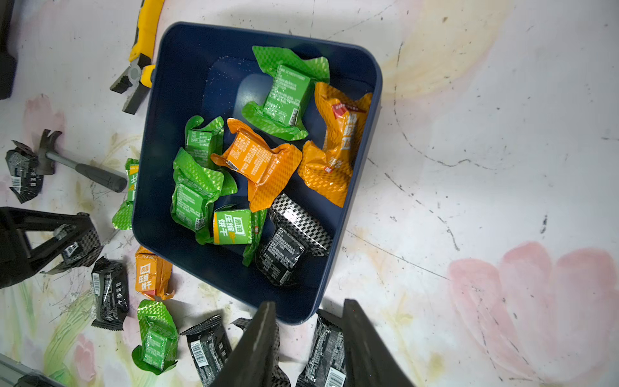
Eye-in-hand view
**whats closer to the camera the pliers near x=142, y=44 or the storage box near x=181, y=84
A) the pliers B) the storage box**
B) the storage box

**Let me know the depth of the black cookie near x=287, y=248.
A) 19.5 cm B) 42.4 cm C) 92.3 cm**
A) 19.5 cm

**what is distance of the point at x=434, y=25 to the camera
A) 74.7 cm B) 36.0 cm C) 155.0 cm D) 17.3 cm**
D) 17.3 cm

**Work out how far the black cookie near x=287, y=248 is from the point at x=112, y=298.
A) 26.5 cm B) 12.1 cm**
A) 26.5 cm

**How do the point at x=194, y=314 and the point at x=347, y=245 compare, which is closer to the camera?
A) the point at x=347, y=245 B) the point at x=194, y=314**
A) the point at x=347, y=245

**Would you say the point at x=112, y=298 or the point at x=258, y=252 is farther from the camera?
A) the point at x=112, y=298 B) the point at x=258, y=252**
A) the point at x=112, y=298

